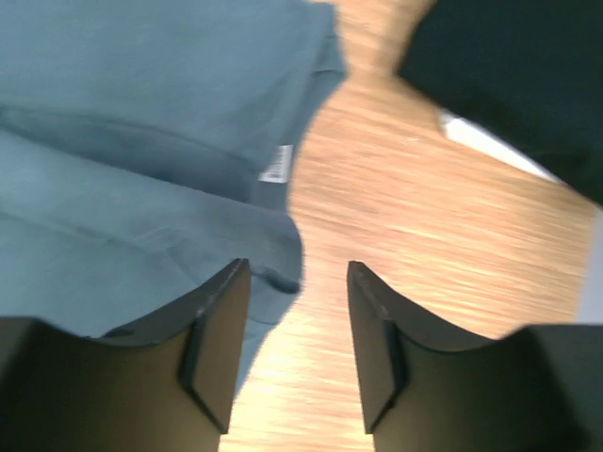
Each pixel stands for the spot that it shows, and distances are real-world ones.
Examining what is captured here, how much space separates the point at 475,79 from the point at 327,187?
0.119 meters

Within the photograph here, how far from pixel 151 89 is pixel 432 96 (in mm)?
187

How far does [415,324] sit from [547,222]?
284 millimetres

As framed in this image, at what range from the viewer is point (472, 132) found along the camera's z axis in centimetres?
27.5

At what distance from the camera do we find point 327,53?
26.2cm

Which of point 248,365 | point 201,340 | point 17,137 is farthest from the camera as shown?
point 248,365

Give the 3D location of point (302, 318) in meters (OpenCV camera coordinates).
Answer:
(0.000, 0.066, 0.263)

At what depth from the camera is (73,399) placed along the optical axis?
0.143ft

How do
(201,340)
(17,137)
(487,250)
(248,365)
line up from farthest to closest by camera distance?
(487,250) > (248,365) > (17,137) > (201,340)

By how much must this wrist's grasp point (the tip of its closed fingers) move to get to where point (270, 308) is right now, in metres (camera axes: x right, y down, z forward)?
(-0.019, 0.038, 0.101)

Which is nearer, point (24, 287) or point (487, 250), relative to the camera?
point (24, 287)

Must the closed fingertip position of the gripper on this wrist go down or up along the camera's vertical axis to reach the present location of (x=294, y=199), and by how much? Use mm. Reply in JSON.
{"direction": "up", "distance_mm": 36}

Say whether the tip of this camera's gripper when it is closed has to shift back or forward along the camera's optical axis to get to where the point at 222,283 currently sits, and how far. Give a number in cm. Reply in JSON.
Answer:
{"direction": "back", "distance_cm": 3.5}

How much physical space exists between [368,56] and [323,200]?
111 millimetres

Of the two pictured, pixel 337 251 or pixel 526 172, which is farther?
pixel 526 172

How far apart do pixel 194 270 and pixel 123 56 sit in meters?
0.144

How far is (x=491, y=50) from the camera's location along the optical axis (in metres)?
0.234

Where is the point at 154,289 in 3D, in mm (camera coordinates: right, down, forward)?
(-98, 42, 242)

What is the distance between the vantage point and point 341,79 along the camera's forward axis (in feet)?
0.868

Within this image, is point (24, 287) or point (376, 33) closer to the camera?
point (24, 287)

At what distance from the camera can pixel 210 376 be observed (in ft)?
0.302

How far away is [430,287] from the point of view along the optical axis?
0.283 m

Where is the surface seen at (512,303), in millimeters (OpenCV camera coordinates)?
(171, 64, 299)

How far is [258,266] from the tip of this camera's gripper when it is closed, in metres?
0.090

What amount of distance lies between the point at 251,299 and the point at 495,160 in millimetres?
219

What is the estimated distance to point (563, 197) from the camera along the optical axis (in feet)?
1.006

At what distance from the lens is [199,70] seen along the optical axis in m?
0.243
